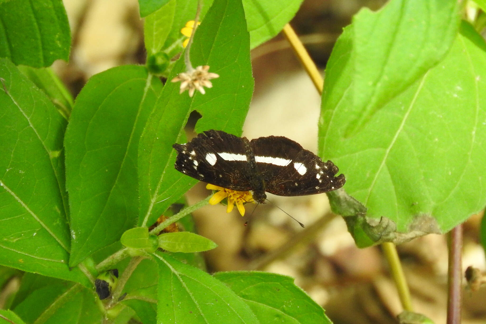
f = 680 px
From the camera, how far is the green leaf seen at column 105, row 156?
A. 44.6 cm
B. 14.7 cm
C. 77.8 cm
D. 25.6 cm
B. 14.7 cm
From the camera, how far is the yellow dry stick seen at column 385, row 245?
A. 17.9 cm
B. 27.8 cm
A. 17.9 cm
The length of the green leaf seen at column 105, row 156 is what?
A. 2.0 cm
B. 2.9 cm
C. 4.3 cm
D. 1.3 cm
C. 4.3 cm
